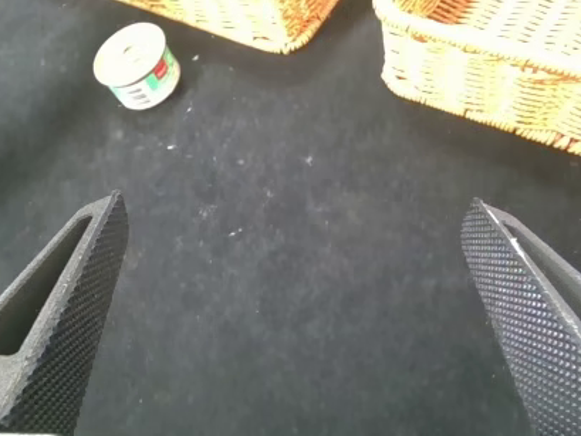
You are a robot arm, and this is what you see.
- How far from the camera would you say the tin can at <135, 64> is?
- About 375 mm.
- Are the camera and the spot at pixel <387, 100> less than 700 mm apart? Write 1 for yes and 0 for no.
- 1
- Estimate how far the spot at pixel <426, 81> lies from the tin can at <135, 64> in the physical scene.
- About 228 mm.
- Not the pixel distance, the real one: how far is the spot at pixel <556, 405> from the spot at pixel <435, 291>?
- About 191 mm.
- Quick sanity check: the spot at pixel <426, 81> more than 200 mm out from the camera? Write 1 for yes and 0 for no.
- 1
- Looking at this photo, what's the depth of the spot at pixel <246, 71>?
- About 386 mm.
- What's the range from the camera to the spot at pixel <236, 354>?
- About 290 mm.
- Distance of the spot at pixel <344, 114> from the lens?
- About 341 mm.
